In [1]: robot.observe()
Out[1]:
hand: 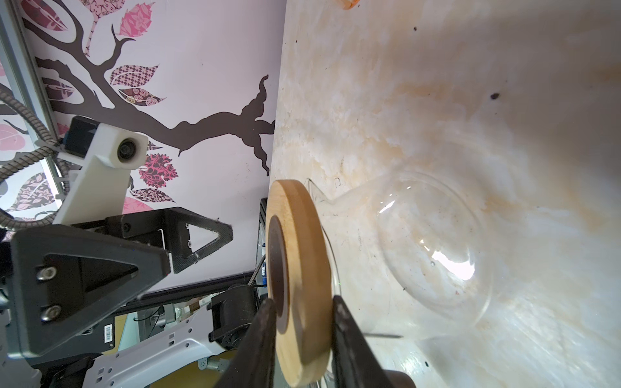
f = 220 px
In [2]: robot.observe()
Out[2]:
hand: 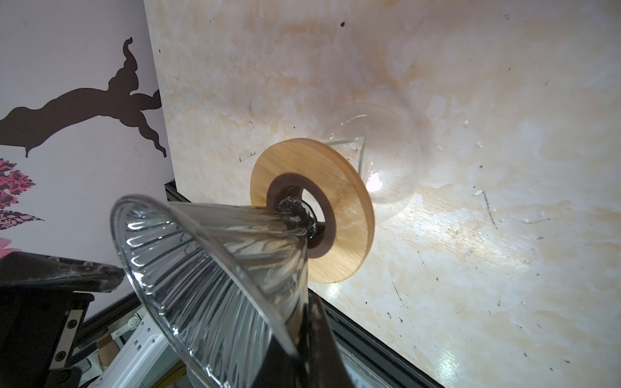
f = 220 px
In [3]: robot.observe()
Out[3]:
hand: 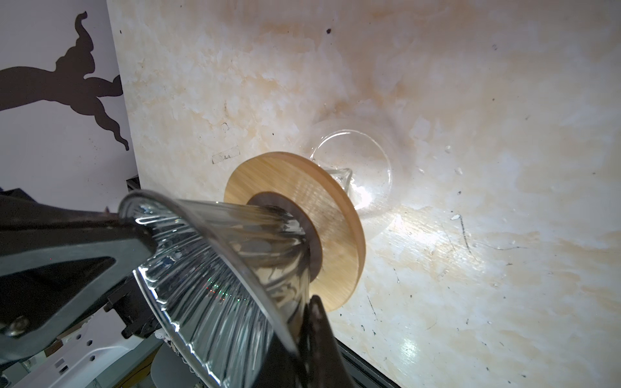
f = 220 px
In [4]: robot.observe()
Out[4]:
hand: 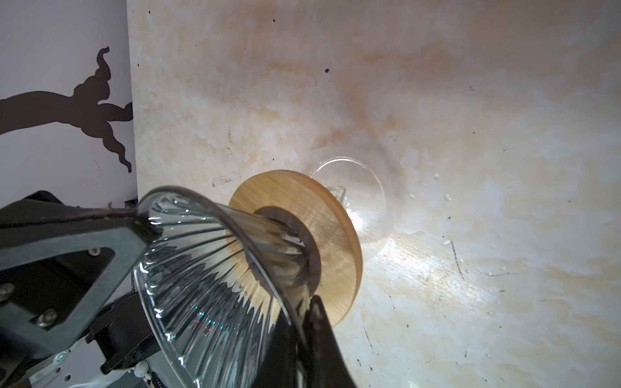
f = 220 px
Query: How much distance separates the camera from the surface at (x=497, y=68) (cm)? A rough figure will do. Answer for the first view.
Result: 13 cm
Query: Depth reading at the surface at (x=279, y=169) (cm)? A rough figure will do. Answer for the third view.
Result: 12 cm
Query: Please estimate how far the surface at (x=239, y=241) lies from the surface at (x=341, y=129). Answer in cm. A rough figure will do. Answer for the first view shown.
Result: 57 cm
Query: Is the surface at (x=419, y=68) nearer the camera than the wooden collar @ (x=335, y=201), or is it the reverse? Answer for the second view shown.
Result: the wooden collar @ (x=335, y=201)
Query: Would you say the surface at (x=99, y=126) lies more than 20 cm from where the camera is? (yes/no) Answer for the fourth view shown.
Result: yes
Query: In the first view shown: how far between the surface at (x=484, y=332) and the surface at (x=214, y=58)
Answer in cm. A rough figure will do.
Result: 58 cm
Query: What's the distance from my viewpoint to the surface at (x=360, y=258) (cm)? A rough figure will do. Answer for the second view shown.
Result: 13 cm
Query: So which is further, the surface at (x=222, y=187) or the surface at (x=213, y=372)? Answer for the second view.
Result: the surface at (x=222, y=187)
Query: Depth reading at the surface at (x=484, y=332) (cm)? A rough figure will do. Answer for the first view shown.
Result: 14 cm
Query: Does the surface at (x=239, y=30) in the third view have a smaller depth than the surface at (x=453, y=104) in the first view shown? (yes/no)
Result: no
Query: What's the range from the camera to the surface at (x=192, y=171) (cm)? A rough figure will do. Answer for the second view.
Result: 49 cm
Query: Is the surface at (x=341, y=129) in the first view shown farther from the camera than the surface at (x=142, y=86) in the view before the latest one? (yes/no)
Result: no
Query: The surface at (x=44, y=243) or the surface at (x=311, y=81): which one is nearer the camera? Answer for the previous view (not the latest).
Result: the surface at (x=44, y=243)
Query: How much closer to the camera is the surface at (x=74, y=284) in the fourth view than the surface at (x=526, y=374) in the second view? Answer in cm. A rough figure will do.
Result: 9 cm
